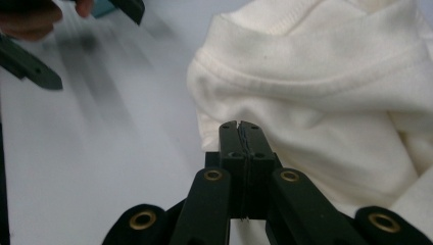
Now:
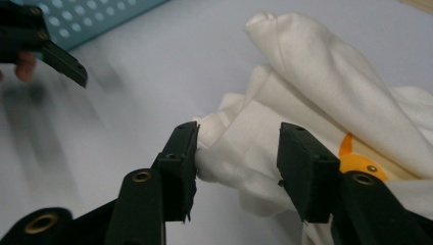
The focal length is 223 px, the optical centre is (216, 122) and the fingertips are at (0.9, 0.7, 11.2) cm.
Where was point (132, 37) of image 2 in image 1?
out of view
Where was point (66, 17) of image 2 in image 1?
out of view
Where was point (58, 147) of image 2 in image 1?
[112, 85]
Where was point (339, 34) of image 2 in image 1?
out of view
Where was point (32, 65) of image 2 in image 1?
[90, 2]
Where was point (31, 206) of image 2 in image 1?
[89, 139]
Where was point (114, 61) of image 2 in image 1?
[163, 14]
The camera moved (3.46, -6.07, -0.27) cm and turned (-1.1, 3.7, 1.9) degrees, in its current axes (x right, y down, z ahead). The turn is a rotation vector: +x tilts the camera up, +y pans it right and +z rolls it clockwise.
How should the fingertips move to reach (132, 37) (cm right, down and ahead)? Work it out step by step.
In image 1: out of view, so can't triangulate
Depth ≈ 28.1 cm
Right of the camera = (x − centre x) × depth / focal length = (132 − 216) × 28.1 / 223 = -10.6 cm
Down from the camera = (y − centre y) × depth / focal length = (37 − 122) × 28.1 / 223 = -10.7 cm
Offset = (right, down, depth) − fingertips = (-10.6, -10.7, 28.1) − (0.9, 0.7, 11.2) = (-11.5, -11.4, 16.9) cm
Between the fingers? no
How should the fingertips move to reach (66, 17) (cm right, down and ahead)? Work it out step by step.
In image 1: out of view, so can't triangulate
Depth ≈ 24.7 cm
Right of the camera = (x − centre x) × depth / focal length = (66 − 216) × 24.7 / 223 = -16.6 cm
Down from the camera = (y − centre y) × depth / focal length = (17 − 122) × 24.7 / 223 = -11.6 cm
Offset = (right, down, depth) − fingertips = (-16.6, -11.6, 24.7) − (0.9, 0.7, 11.2) = (-17.5, -12.3, 13.5) cm
Between the fingers? no
